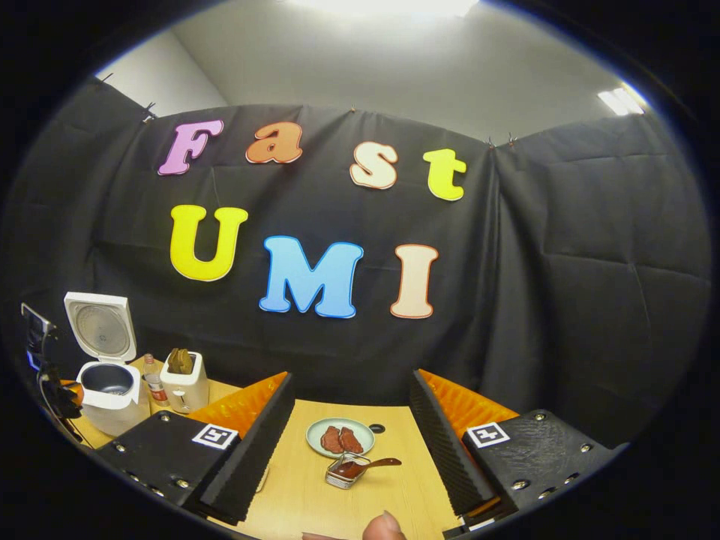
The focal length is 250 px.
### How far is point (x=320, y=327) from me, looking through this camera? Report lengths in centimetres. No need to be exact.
86cm

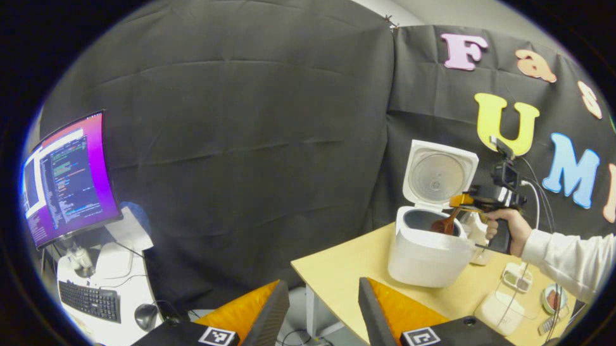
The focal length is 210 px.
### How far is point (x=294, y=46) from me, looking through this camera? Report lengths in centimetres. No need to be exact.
78cm

